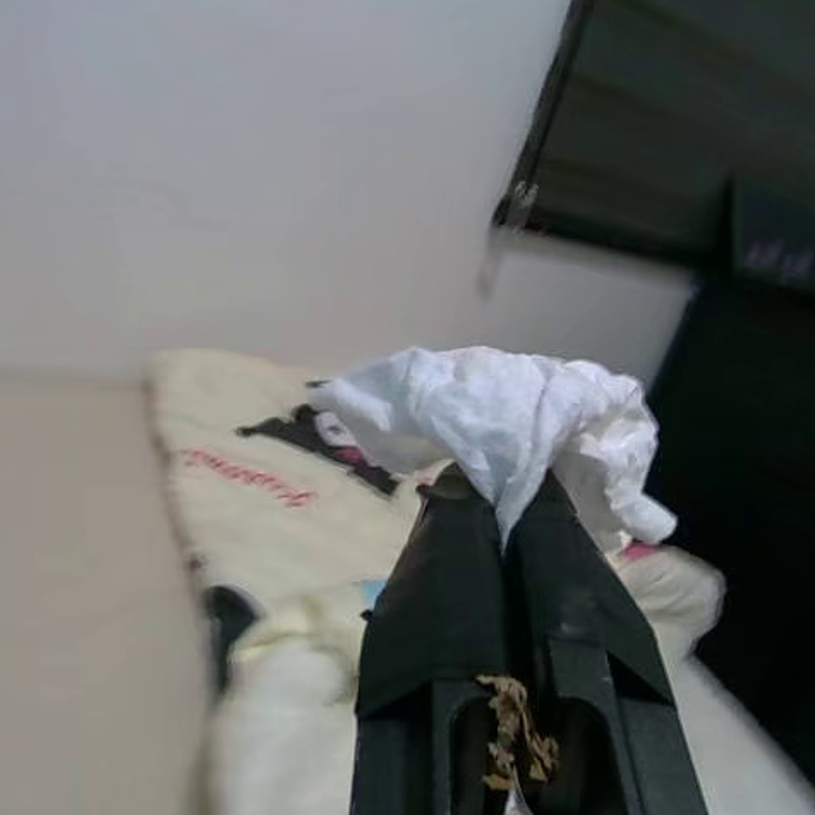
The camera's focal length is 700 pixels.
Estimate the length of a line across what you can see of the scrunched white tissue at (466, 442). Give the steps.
Real span ~ 5.4 cm
Edge pixels: (347, 432), (653, 458)
Span in the image = sqrt((653 - 347)**2 + (458 - 432)**2) = 307 px
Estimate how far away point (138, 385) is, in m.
0.954
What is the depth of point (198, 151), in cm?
86.7
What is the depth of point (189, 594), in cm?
63.7
